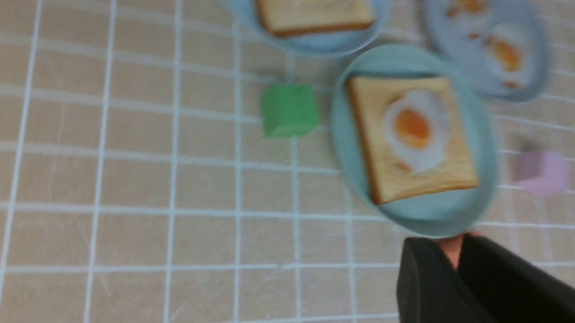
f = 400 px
Prompt: How far into the scene is the spot at pixel (196, 94), counting from the camera? No need to be exact.
Response: about 326 millimetres

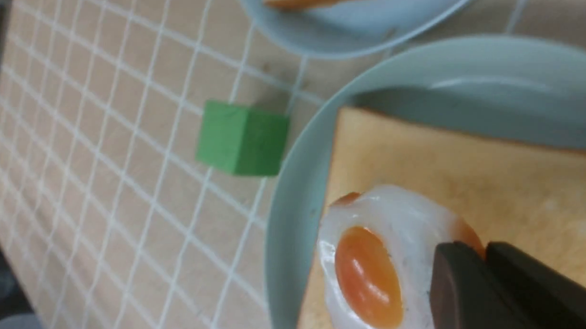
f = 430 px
Prompt: How far into the scene is the spot at pixel (127, 258), counting from the camera? No need to be exact.
Response: about 357 millimetres

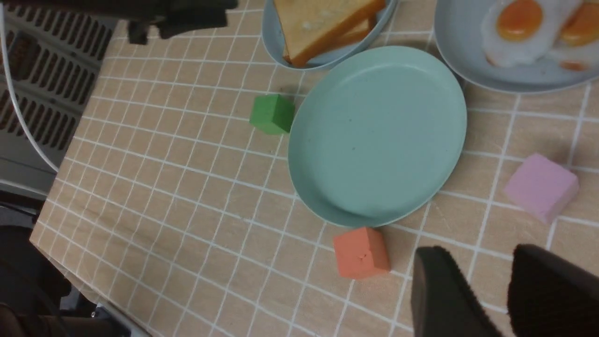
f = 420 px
Prompt: How far into the scene is the spot at pixel (302, 55), counting from the camera? No need to be exact.
Response: about 504 millimetres

